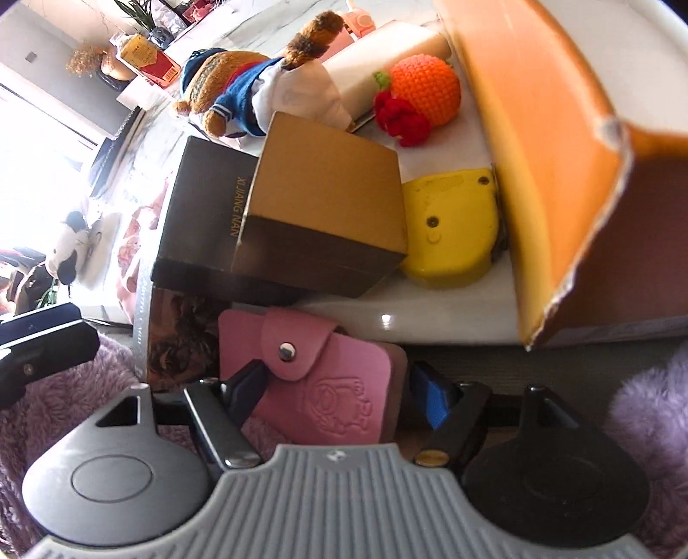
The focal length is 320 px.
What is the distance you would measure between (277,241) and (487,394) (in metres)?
0.083

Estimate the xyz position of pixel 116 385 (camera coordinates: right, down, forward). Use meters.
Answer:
(-0.114, 0.049, 0.130)

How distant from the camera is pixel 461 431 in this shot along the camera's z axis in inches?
2.54

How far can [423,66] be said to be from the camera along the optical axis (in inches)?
5.27

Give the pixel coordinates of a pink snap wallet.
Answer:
(317, 387)

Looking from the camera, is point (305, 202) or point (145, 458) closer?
point (145, 458)

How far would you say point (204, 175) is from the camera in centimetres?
13.6

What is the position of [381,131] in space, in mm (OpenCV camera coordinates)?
(25, -96, 178)

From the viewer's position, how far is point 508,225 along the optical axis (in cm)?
11.2

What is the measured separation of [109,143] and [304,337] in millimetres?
652

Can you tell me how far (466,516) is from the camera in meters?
0.040

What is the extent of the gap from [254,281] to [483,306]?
0.099 m

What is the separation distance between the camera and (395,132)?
155mm

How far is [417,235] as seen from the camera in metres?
0.131

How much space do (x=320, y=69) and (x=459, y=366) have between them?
0.152 meters

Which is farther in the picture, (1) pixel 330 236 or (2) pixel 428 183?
(2) pixel 428 183

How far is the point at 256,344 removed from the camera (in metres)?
0.161

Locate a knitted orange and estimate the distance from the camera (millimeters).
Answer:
(425, 90), 137 millimeters

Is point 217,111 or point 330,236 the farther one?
point 217,111
